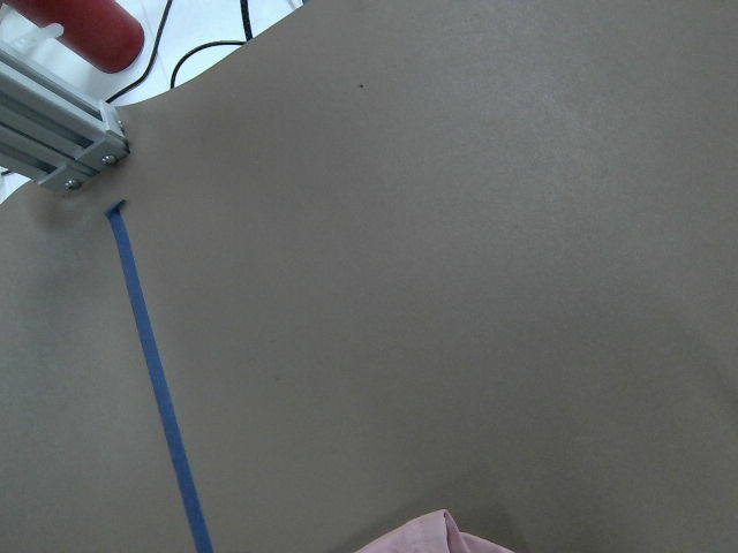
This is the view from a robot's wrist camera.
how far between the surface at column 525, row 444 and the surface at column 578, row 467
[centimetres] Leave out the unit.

2.4

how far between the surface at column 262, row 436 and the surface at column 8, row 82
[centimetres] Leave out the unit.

23.2

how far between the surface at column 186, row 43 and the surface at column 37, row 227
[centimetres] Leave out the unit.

24.5

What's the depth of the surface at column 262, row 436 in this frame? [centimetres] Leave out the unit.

29.2

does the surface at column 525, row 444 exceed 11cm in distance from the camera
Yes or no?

Yes

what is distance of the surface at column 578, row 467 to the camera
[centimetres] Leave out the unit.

23.8

